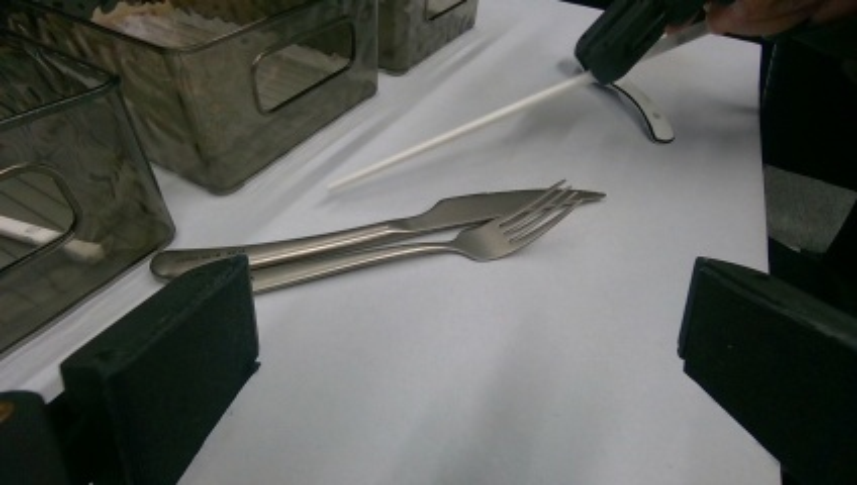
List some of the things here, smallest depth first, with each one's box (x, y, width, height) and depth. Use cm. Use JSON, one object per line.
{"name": "transparent gray plastic bin", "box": [0, 32, 174, 324], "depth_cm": 16.1}
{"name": "transparent gray plastic bin", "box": [6, 0, 372, 194], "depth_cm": 19.7}
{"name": "silver metal fork", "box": [251, 182, 331, 111], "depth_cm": 21.9}
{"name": "silver table knife", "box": [150, 190, 454, 89], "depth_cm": 22.9}
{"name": "transparent gray plastic bin", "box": [378, 0, 99, 75], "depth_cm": 32.5}

